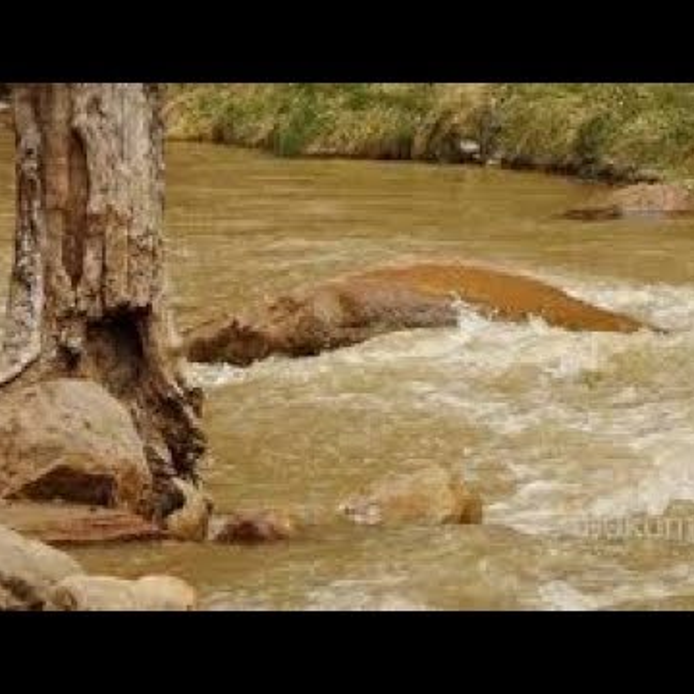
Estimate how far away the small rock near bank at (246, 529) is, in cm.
663.7
